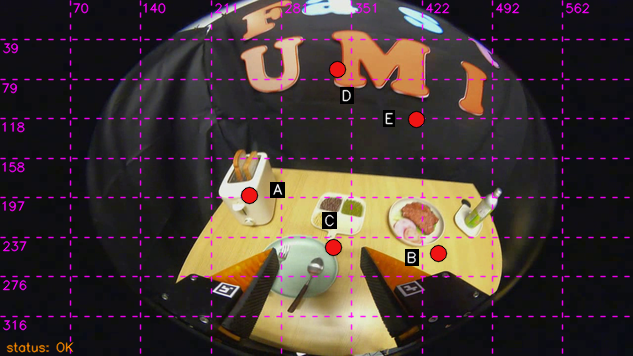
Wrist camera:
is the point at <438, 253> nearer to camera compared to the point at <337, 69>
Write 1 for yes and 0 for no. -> 1
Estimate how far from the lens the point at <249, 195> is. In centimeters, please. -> Roughly 38.3 cm.
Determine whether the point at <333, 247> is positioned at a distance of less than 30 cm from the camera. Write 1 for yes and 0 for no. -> 0
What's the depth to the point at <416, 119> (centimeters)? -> Roughly 51.2 cm.
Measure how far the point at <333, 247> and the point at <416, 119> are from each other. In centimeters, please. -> Roughly 60.6 cm.
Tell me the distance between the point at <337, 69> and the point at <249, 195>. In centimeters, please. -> Roughly 56.7 cm.
